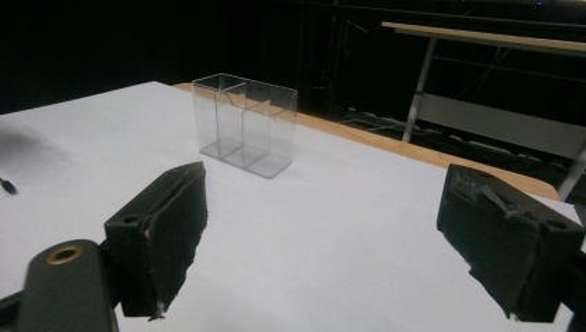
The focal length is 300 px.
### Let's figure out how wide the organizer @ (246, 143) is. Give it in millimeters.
133 mm.

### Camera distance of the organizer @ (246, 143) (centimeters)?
37.0 cm.

